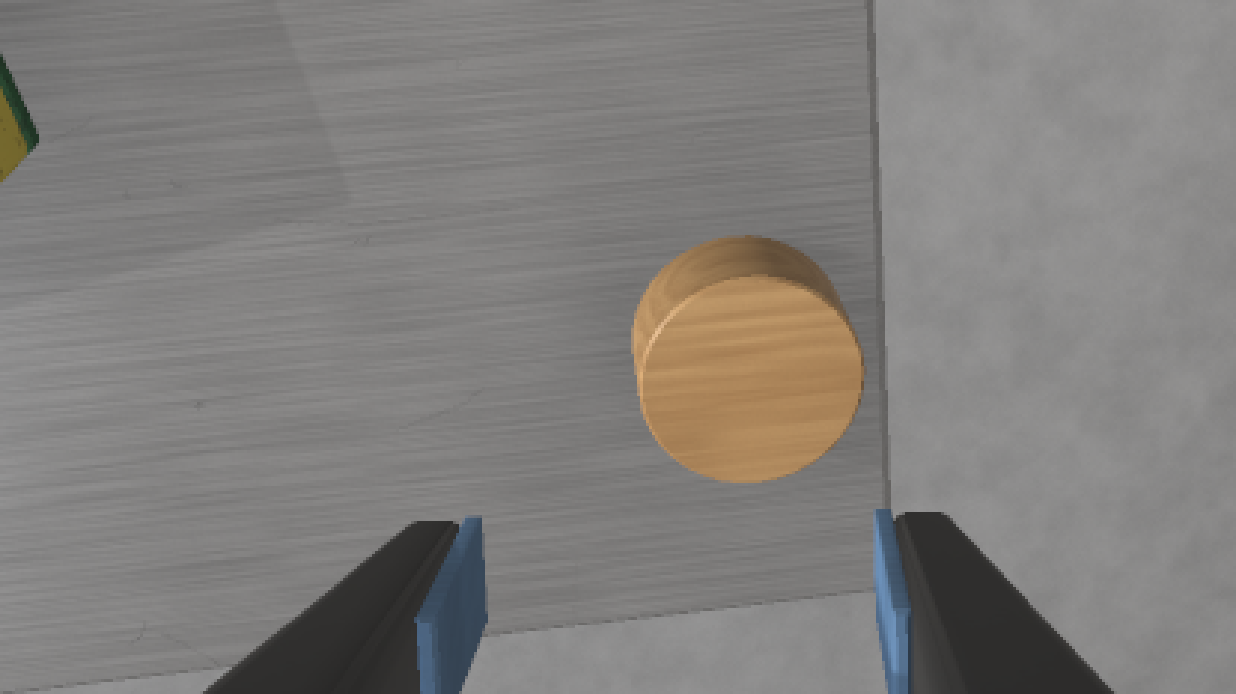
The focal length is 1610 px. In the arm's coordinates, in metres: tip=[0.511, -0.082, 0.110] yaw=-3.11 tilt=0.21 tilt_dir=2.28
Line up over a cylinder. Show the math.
Cylinder: pixel (746, 358)
Spot straight below the gripper: (607, 107)
Offset right in the image ≈ 0.023 m
Offset up in the image ≈ -0.045 m
Image right, in the arm's axes = (cos(yaw), sin(yaw)) = (cos(-3.11), sin(-3.11)) = (-1.000, -0.032)
Image up, in the arm's axes = (-sin(yaw), cos(yaw)) = (0.032, -1.000)
Move = offset right × image right + offset up × image up = 0.023 × (-1.000, -0.032) + (-0.045) × (0.032, -1.000) = (-0.024, 0.044) m
Goal = tip + move = (0.511, -0.082) + (-0.024, 0.044) = (0.487, -0.038) m
Length of the move = √((-0.024)² + 0.044²) = 0.050 m
Already lined up (within 0.02 m)? 0.050 ≥ 0.02, so no
